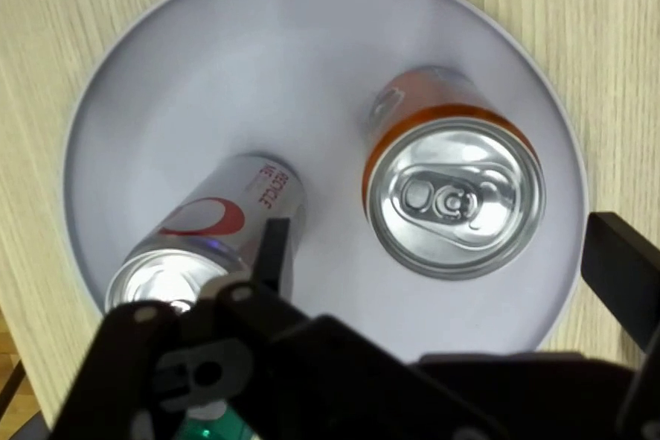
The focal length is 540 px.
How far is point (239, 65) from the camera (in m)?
0.261
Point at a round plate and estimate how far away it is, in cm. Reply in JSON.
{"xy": [250, 67], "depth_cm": 26.1}
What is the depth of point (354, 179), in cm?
27.6
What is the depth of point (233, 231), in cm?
19.5
